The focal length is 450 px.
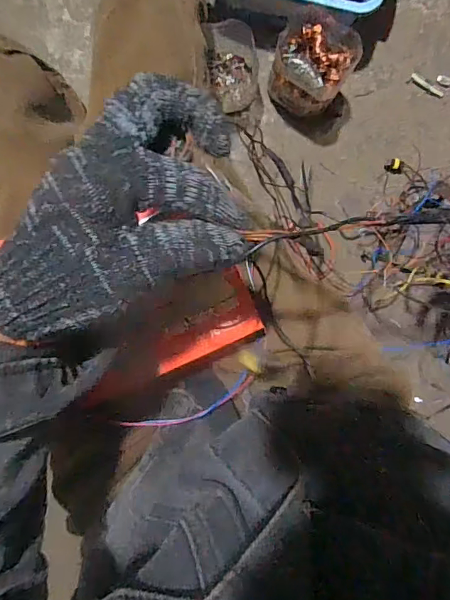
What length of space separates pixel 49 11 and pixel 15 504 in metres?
0.771

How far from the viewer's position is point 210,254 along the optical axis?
0.214 metres

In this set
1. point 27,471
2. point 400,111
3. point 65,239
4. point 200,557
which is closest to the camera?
point 65,239

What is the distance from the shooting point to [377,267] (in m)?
0.783

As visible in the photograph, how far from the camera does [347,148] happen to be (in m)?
0.756

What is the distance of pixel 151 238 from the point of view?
207 mm

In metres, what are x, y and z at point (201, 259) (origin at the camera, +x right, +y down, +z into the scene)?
(-0.011, -0.020, 0.214)

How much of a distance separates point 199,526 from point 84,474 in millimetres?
221

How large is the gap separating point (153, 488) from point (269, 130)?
590mm

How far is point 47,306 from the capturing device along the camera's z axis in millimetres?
202

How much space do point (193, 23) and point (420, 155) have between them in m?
0.434

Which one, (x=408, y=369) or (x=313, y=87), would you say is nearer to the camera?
(x=313, y=87)

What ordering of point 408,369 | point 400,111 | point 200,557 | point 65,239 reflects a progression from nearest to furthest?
point 65,239 → point 200,557 → point 400,111 → point 408,369

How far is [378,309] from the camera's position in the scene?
31.57 inches

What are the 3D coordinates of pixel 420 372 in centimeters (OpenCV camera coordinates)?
(36.0, 13.1, 81.3)

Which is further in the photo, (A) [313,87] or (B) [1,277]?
(A) [313,87]

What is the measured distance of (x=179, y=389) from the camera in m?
0.428

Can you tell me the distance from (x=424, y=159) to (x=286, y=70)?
11.45 inches

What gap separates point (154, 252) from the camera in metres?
0.207

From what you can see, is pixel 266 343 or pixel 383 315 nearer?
pixel 266 343

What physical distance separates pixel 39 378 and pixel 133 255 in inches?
3.09

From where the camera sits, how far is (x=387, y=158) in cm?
74.7

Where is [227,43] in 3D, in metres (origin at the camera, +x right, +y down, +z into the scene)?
(0.004, -0.423, 0.712)
